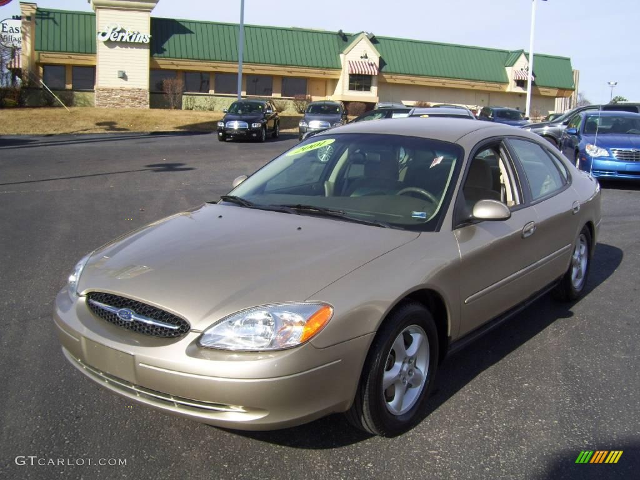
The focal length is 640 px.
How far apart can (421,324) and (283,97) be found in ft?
131

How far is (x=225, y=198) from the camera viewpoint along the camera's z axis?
14.7ft

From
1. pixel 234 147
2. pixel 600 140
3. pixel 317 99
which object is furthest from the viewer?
pixel 317 99

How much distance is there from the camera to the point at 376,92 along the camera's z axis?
145ft

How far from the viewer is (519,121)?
25.1m

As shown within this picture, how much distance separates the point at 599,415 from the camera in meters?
3.58

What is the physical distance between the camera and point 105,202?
395 inches

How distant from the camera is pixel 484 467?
305cm

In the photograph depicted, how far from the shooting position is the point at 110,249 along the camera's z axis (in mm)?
3713

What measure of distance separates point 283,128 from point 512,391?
2983cm

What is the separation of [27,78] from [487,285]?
35719mm

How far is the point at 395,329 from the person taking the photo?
3.16m

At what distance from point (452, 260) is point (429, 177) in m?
0.71

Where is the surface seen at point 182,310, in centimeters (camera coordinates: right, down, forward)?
(-62, 32, 290)

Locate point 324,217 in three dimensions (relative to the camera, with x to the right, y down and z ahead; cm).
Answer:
(2, -14, 385)

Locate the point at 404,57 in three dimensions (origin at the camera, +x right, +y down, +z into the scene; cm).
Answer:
(593, -1280, 4475)

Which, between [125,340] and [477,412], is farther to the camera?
[477,412]

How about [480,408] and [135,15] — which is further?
[135,15]

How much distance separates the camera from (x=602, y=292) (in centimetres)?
592

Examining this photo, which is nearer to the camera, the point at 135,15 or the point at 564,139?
the point at 564,139

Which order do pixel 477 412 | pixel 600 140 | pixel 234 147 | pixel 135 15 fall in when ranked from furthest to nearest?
pixel 135 15 → pixel 234 147 → pixel 600 140 → pixel 477 412

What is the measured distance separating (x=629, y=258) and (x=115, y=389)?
605cm

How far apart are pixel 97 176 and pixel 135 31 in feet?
88.4
